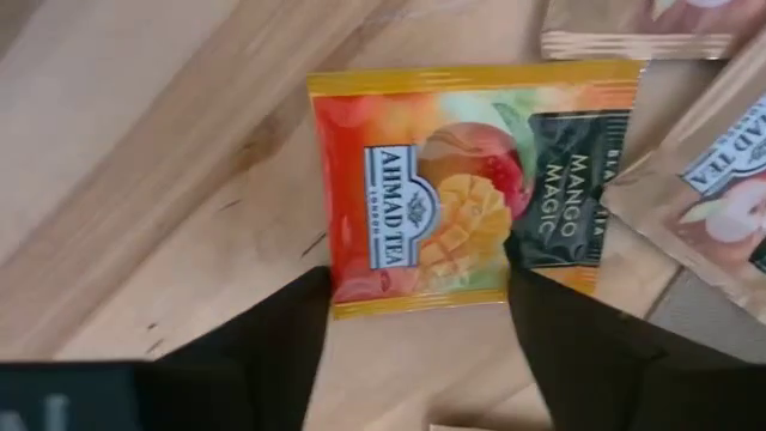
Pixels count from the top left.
Gust hitting the neighbour packets at (706, 190) on its outward-facing side: would it move left or right in the photo?
left
If this picture were rotated 180 degrees, would the neighbour packets at (706, 190) end up to the right or left of the orange-yellow packet at (467, 186)?
left
